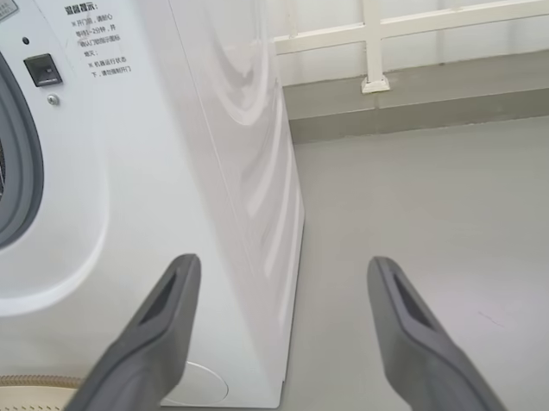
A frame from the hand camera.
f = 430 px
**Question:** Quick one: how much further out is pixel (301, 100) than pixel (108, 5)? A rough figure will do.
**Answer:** 91 cm.

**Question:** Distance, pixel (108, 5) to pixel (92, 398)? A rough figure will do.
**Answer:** 26 cm.

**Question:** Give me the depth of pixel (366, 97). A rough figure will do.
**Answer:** 109 cm.

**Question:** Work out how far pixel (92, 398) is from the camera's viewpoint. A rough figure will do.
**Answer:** 6 cm.

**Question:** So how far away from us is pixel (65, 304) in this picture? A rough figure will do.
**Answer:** 44 cm.

